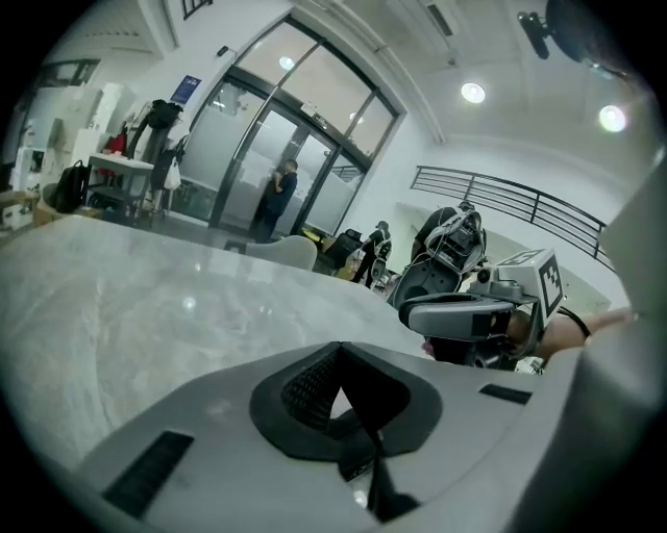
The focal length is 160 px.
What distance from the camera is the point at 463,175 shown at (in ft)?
8.827

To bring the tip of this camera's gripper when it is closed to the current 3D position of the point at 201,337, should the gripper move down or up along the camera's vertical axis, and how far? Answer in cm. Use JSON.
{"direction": "down", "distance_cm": 4.2}

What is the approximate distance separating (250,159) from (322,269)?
223.4 cm

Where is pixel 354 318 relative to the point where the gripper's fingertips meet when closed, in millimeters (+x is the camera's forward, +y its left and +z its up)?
(318, -45, -93)

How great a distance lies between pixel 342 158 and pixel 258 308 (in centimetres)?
354.8

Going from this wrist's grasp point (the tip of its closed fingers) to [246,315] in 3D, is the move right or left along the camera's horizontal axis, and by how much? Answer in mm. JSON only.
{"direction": "left", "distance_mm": 162}

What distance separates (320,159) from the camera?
272.2 cm

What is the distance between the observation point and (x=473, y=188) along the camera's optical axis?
98.89 inches

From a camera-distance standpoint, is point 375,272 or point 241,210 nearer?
point 241,210

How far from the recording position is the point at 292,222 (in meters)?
3.056

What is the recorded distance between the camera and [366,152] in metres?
3.117

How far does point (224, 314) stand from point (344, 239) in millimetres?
2537

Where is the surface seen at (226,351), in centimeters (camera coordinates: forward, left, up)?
(16.7, 14.3, -11.2)

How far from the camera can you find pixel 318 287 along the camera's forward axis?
0.504 metres

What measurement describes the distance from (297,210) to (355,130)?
216.8 cm

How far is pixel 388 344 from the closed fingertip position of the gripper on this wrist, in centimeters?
32.8

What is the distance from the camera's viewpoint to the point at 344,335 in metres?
0.330

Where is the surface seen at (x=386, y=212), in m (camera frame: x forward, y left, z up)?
(3.777, -1.264, 1.347)

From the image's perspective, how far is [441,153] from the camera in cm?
315.2

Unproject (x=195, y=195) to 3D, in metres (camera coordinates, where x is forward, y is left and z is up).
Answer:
(1.920, 2.272, 1.149)

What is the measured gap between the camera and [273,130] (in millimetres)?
2064

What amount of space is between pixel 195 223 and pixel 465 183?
17.451 ft

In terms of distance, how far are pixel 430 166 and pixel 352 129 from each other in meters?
2.194
